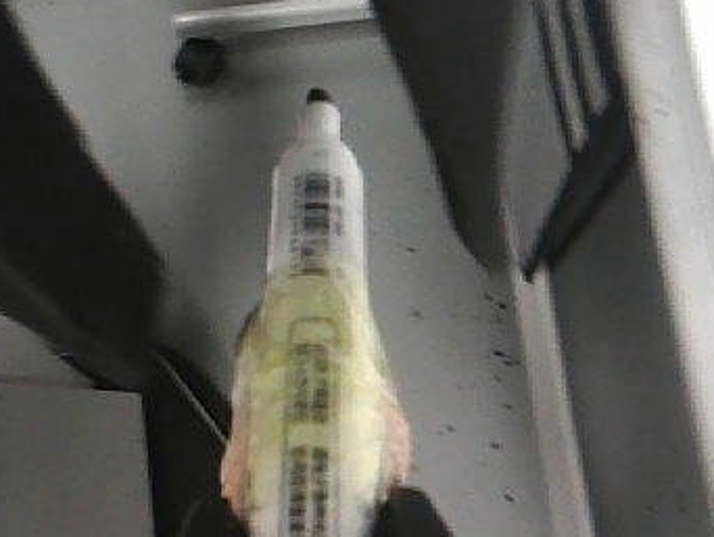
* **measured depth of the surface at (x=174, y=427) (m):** 0.976
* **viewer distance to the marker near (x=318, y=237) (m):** 0.139
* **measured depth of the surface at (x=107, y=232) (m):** 0.141
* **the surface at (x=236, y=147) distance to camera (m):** 1.224
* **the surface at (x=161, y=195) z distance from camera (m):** 1.210
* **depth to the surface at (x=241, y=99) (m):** 1.243
